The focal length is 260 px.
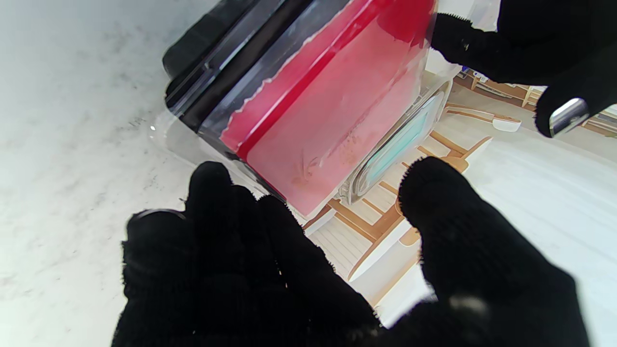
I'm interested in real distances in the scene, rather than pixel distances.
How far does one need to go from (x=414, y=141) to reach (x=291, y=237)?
289mm

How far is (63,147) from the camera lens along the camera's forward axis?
11.5cm

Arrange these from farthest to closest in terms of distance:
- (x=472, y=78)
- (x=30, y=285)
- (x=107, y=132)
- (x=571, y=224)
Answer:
(x=472, y=78) > (x=571, y=224) > (x=30, y=285) > (x=107, y=132)

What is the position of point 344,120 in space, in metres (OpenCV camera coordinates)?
(0.026, -0.033, 0.153)

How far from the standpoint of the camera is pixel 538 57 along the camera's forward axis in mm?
136

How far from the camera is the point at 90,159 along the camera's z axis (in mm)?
126

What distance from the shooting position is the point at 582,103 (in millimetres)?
102

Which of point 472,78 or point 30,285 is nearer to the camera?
point 30,285

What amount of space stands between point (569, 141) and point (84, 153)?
0.734 m

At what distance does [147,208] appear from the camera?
0.172 meters

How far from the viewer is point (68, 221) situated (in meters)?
0.138

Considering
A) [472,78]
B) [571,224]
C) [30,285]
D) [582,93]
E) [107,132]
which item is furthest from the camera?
[472,78]

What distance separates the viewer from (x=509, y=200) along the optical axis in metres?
0.463

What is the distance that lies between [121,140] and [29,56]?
4.8 cm

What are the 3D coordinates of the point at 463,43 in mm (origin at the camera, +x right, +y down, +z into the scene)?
(95, -77, 151)

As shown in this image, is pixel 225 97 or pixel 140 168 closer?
pixel 225 97

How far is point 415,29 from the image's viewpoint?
14.3 cm

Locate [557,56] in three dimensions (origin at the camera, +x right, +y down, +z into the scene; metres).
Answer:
(0.131, -0.062, 0.131)

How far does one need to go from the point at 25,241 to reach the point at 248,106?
131 mm

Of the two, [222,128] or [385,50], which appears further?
[385,50]

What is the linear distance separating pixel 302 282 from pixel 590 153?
0.671 m

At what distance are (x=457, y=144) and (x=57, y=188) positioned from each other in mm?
619

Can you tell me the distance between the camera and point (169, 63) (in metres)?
0.120
